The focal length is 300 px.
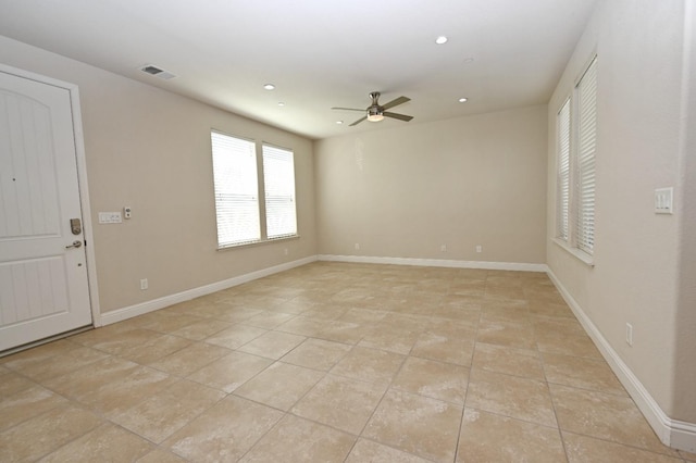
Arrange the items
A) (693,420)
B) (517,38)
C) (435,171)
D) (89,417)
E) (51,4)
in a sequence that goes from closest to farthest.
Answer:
(693,420) → (89,417) → (51,4) → (517,38) → (435,171)

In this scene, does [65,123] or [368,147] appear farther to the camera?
[368,147]

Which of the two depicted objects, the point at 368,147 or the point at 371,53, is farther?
the point at 368,147

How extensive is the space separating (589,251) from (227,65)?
424 centimetres

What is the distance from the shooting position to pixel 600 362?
220 cm

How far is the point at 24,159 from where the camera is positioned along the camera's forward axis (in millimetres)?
2768

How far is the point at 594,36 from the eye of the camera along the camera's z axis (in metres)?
2.57

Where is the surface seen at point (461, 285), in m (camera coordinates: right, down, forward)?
(1.71, 0.81, 4.47)

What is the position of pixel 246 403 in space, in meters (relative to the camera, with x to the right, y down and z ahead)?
(-0.64, 1.09, 1.88)

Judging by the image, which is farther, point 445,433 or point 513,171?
point 513,171

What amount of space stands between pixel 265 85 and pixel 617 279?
13.4 ft

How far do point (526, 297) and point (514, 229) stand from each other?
188cm

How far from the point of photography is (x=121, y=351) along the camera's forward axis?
2662 millimetres

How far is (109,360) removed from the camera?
251 cm

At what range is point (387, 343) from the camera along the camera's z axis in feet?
8.63

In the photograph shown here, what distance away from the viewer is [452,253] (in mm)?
5801

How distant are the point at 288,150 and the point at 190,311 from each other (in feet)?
12.3

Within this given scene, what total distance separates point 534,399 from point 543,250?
4.09 metres

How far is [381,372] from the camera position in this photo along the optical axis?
2.18 m

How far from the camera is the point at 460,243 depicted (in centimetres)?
573

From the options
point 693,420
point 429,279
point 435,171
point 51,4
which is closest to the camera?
point 693,420

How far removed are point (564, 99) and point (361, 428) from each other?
4.33m

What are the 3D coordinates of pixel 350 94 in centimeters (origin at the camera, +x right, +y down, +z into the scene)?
(4, -194, 419)
